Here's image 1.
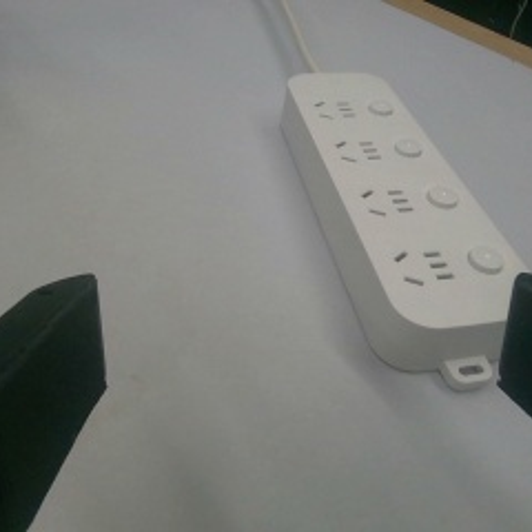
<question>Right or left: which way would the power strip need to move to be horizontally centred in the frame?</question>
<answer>left</answer>
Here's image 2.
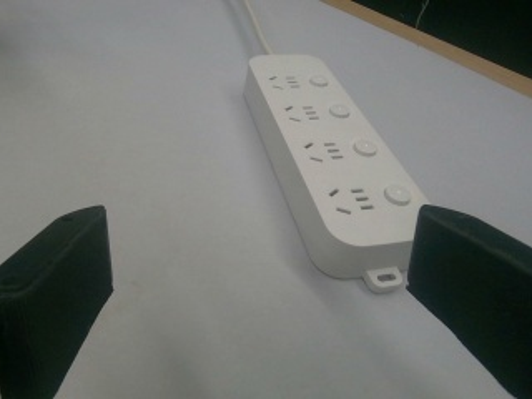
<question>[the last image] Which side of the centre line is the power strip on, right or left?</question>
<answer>right</answer>
